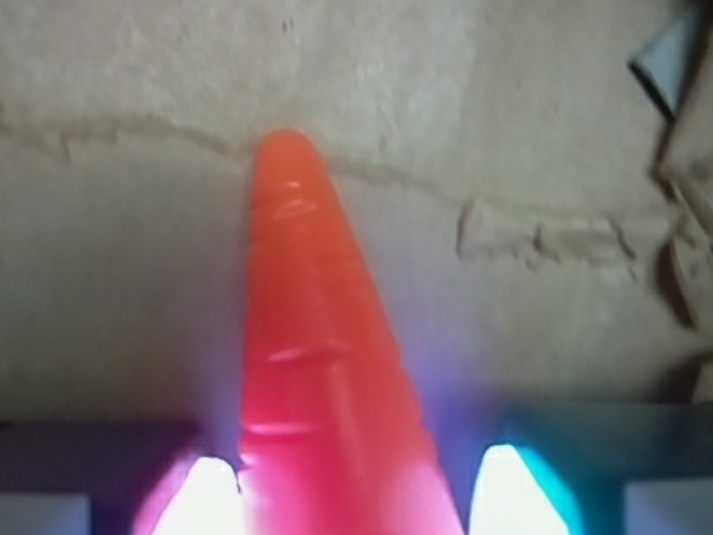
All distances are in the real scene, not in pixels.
### Now find how far the spot at pixel (523, 175) is from the spot at pixel (45, 323).
5.7 centimetres

### Need depth of the spot at pixel (523, 175) from the camera.
6.7 centimetres

### Please report the distance between the lens and the spot at pixel (26, 301).
6.1 centimetres

### what depth is the spot at pixel (484, 213) at
6.7 centimetres

